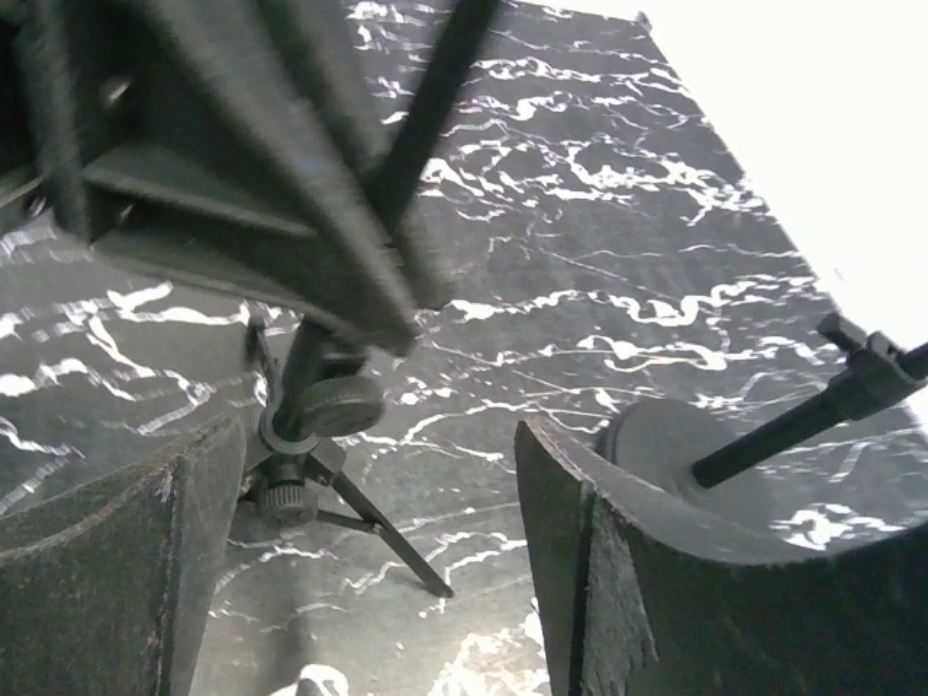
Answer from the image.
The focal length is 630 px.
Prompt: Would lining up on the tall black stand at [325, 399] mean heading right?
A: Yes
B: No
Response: B

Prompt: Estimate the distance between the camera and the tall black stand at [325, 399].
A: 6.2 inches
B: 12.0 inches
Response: A

